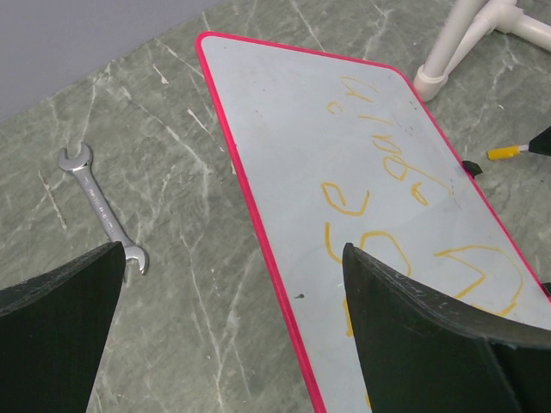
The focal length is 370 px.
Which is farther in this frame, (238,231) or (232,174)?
(232,174)

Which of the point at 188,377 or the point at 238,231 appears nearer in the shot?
the point at 188,377

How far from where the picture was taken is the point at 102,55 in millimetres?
558

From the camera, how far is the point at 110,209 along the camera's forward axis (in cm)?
46.1

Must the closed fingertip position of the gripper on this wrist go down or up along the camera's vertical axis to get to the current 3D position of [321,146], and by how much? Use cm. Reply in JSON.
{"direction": "up", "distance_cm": 7.4}

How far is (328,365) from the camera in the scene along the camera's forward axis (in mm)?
235

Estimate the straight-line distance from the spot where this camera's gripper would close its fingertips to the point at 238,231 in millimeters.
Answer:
305

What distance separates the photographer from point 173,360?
39.2 cm

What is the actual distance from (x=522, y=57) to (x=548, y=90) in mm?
65

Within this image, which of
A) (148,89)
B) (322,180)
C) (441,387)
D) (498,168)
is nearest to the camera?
(441,387)

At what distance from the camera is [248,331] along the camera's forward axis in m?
0.404

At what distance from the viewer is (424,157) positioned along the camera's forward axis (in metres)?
0.423

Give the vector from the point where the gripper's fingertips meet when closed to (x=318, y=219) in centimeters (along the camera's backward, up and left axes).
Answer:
(-15.0, 0.8, -5.1)

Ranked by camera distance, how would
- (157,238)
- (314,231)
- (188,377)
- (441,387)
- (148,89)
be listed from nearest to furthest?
(441,387) < (314,231) < (188,377) < (157,238) < (148,89)

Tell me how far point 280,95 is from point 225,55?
0.066m

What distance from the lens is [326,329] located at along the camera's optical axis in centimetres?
24.8

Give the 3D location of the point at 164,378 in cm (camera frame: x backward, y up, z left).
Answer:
(-38.5, -18.3, 11.9)

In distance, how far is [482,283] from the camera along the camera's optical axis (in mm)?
349

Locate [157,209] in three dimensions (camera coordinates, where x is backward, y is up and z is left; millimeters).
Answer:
(-465, -4, 152)

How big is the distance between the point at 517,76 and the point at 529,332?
587 mm

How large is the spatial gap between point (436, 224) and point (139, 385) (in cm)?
34.5

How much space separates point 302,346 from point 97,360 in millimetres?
140

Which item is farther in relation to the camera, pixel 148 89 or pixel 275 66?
pixel 148 89

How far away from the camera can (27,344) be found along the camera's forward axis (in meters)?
0.083

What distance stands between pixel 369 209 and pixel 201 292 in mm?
212

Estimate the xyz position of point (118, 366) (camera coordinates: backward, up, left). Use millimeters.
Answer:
(-389, -175, 171)

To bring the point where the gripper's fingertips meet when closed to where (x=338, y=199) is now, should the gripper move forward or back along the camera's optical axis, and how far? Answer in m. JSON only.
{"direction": "forward", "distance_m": 0.173}
